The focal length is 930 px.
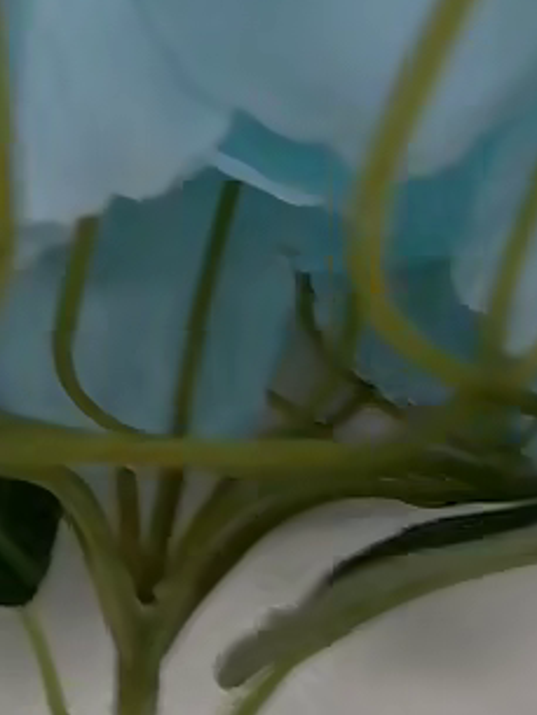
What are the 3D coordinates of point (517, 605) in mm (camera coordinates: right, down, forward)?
(34, 34, 125)

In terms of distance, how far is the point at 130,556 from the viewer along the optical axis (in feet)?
0.404

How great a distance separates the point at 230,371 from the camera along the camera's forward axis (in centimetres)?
11.9

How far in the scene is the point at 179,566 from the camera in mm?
123

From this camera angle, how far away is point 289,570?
12.4 cm

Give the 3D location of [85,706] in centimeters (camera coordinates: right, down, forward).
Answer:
(-2.6, 5.1, 12.7)

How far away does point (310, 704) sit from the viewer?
12.7cm

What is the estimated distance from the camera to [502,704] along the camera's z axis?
127 millimetres

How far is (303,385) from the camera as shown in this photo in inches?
4.63

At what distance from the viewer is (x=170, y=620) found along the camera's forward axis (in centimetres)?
12.5

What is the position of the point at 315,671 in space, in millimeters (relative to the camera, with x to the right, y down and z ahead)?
(7, 44, 127)

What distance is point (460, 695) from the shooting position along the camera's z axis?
127mm
